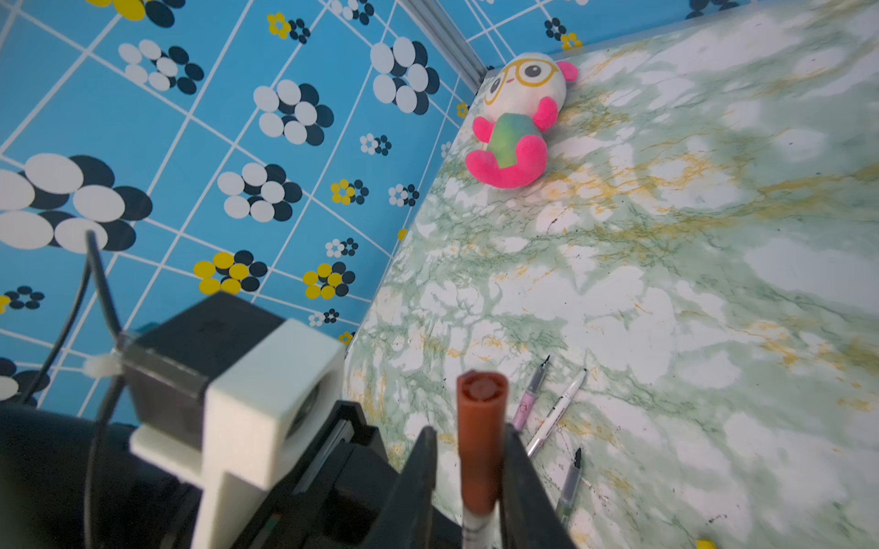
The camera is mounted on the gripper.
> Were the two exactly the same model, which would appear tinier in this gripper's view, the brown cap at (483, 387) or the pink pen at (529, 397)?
the pink pen
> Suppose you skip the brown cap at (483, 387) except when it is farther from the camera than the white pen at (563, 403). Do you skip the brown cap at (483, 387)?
yes
